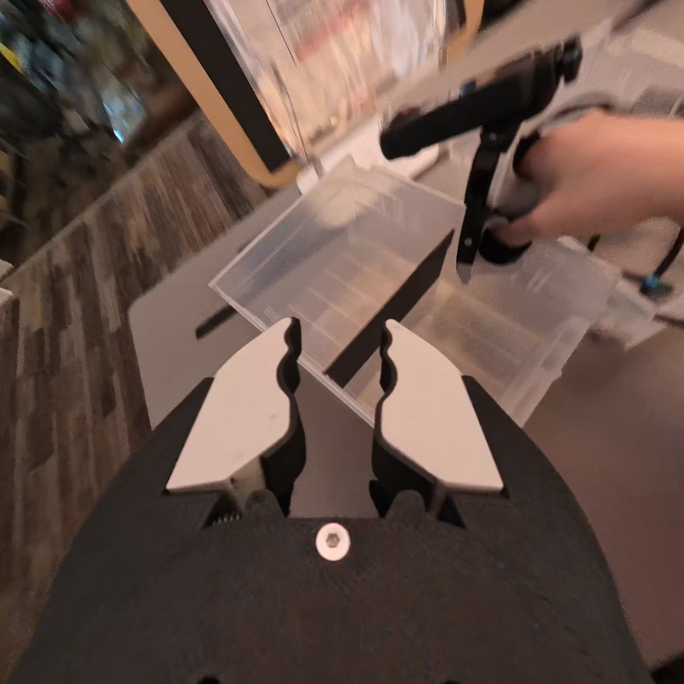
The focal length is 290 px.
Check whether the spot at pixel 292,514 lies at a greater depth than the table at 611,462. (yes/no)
yes
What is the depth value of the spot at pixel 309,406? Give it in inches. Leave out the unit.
16.2
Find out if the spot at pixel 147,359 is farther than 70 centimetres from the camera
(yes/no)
no
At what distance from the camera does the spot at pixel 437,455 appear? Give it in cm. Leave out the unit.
6.8
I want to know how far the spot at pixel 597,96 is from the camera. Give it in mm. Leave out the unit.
355
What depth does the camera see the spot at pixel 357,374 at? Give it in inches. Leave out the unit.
13.6
